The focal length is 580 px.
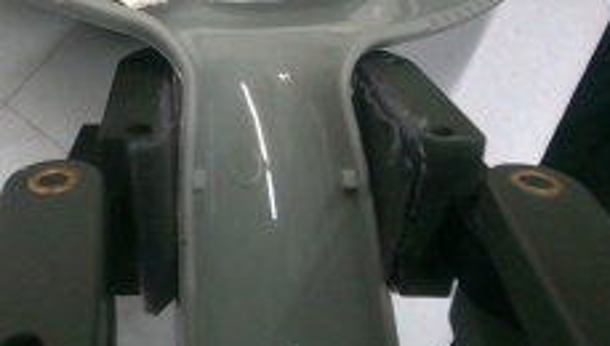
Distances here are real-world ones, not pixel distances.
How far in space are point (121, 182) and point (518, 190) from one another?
52 mm

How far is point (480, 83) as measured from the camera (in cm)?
15.3

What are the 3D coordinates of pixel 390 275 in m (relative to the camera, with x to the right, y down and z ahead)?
(0.012, 0.015, 0.086)

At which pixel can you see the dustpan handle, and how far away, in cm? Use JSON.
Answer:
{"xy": [265, 227], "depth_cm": 8.4}

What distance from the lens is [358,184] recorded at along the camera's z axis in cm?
8.9

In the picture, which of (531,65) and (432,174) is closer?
(432,174)

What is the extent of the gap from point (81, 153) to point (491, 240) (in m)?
0.059

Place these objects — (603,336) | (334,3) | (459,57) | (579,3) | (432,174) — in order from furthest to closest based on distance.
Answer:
(579,3) > (459,57) > (334,3) > (432,174) > (603,336)

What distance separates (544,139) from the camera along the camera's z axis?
15.8 centimetres

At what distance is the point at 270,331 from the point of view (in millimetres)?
78

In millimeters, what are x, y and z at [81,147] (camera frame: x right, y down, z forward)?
(-35, -4, 85)

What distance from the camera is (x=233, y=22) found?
0.113 meters

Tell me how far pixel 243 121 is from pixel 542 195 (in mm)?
43

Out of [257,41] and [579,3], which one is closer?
[257,41]

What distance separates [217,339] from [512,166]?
4.7 centimetres

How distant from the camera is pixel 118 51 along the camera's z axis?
116mm

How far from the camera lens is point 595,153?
0.939ft

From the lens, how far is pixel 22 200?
0.219 feet
